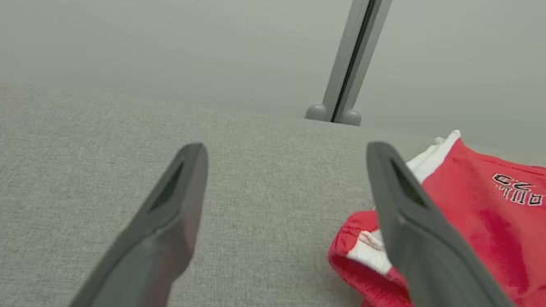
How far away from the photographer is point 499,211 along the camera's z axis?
263mm

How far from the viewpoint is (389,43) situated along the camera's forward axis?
74.0 centimetres

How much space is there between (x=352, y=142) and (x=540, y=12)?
1.931ft

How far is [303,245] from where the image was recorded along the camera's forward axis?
271mm

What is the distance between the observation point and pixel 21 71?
712mm

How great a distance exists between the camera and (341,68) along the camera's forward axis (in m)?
0.763

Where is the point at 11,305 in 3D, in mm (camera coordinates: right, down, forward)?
(-128, 75, 204)

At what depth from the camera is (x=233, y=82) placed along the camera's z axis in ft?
2.494

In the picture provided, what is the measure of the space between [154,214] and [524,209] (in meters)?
0.326

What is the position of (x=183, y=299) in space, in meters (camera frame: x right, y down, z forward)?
(-0.048, 0.078, 0.222)

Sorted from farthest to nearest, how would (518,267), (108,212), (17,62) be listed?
(17,62)
(108,212)
(518,267)

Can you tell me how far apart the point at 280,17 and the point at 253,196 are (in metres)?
0.481

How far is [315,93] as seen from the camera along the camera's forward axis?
0.787 meters

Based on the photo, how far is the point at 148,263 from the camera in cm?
7.3

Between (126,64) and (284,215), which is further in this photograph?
(126,64)

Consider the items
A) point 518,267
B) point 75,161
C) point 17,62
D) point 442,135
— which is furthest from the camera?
point 442,135

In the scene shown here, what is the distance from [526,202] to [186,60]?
585 mm

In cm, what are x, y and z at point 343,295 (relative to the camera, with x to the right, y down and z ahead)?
(4.2, 8.5, 24.2)

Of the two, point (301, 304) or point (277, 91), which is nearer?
point (301, 304)

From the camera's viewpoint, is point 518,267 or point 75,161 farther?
point 75,161

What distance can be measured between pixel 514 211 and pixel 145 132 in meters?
0.300

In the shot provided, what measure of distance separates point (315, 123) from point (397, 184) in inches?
14.22

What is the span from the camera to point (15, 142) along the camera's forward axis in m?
0.312
